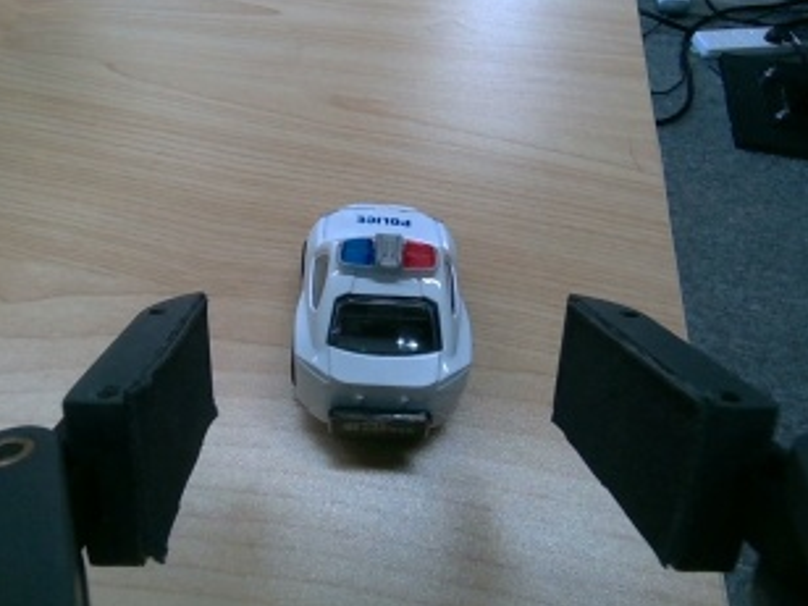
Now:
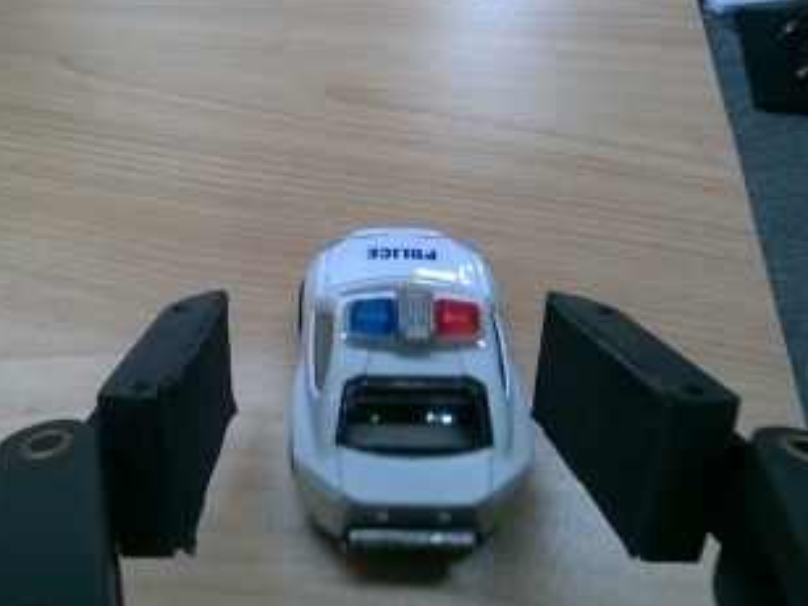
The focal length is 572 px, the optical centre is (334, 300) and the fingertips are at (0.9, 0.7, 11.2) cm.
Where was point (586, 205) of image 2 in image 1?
[536, 198]
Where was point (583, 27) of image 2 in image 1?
[546, 58]
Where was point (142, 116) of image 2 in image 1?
[176, 113]
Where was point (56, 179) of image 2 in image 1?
[103, 159]
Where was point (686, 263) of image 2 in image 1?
[611, 245]
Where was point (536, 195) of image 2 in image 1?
[496, 188]
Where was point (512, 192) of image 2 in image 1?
[477, 185]
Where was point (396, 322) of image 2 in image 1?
[374, 256]
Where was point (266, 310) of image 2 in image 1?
[275, 267]
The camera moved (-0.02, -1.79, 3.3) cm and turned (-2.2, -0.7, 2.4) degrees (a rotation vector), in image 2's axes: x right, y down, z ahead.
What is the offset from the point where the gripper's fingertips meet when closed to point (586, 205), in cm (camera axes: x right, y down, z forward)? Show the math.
Same point in image 1: (536, 198)
Lens distortion: small
Corrected for the turn = (536, 198) rotated by (2.2, 0.7, -2.4) degrees = (541, 166)
Disparity in x = 541 - 586 = -45 px
Pixels from centre = 541 - 334 = 207 px
Depth = (focal length * move right - pixels from centre * move ahead) / disparity = (572 * (-0.02) - 207 * 3.3) / (-45) = (-11.44 - 683.1) / (-45) = -694.54 / (-45) = 15.4 cm
Right of the camera = (x - centre x) * depth / focal length = (586 - 334) * 15.4 / 572 = 6.8 cm
Down from the camera = (y - centre y) * depth / focal length = (205 - 300) * 15.4 / 572 = -2.6 cm
From the fingertips = (right, down, depth) - fingertips = (6.8, -2.6, 15.4) - (0.9, 0.7, 11.2) = (5.9, -3.3, 4.2) cm
Between the fingers? no
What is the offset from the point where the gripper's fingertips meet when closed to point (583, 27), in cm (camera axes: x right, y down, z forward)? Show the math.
Same point in image 1: (546, 58)
Lens distortion: small
Corrected for the turn = (546, 58) rotated by (2.2, 0.7, -2.4) degrees = (547, 21)
Disparity in x = 547 - 583 = -36 px
Pixels from centre = 547 - 334 = 213 px
Depth = (focal length * move right - pixels from centre * move ahead) / disparity = (572 * (-0.02) - 213 * 3.3) / (-36) = (-11.44 - 702.9) / (-36) = -714.34 / (-36) = 19.8 cm
Right of the camera ~ 8.7 cm
Down from the camera ~ -9.6 cm
From the fingertips = (right, down, depth) - fingertips = (8.7, -9.6, 19.8) - (0.9, 0.7, 11.2) = (7.8, -10.3, 8.6) cm
Between the fingers? no
